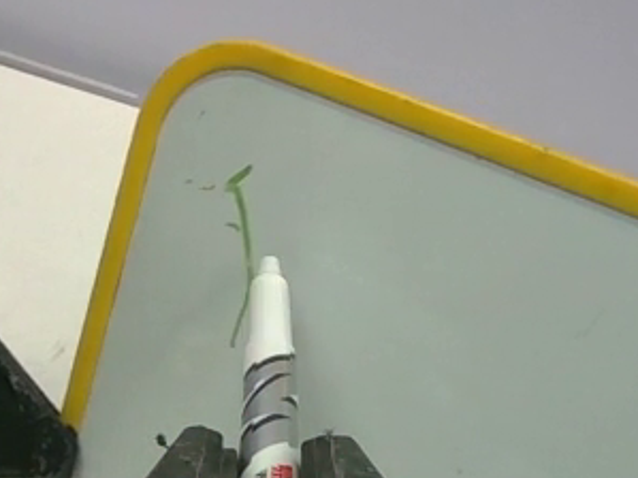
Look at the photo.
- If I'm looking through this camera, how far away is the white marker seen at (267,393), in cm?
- Around 15.1 centimetres.
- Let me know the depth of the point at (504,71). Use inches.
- I'd say 22.4 inches.
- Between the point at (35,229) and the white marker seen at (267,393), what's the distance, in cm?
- Looks like 43.5 centimetres.
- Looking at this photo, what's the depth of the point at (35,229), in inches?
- 21.8 inches.
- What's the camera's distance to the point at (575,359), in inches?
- 7.2 inches from the camera.
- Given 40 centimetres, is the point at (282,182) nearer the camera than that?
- yes
